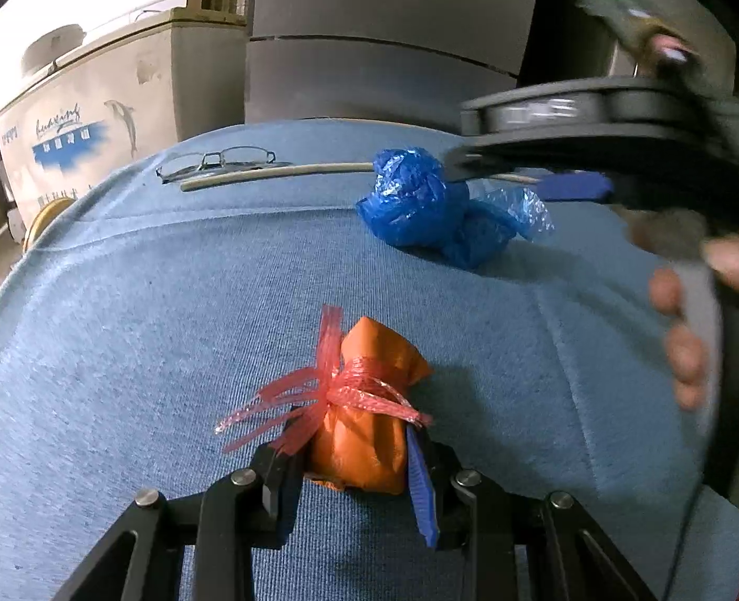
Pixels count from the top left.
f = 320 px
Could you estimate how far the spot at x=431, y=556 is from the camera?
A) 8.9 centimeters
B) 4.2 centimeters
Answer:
A
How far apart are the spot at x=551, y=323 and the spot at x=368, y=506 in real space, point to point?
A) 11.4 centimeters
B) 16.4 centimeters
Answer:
B
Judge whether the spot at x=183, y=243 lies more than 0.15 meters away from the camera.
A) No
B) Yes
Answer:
B
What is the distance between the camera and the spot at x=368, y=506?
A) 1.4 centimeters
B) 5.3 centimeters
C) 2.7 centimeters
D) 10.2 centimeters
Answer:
D
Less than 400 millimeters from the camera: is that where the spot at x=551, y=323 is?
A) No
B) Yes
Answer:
B
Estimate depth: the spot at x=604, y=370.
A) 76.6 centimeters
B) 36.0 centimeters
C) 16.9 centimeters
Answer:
C
